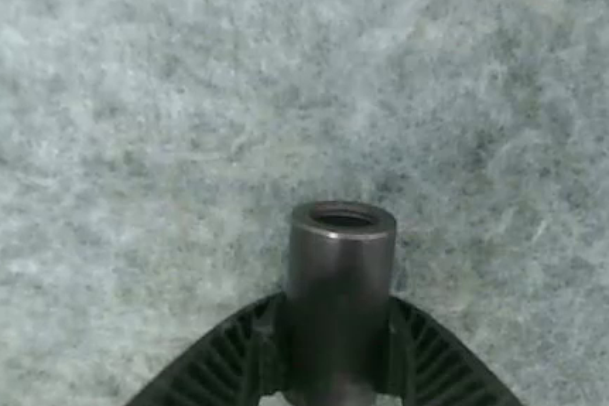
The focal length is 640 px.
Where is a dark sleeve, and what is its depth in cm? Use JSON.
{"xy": [341, 282], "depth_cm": 11.4}
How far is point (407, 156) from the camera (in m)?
0.13
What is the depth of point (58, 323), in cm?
13.1
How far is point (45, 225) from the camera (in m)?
0.13
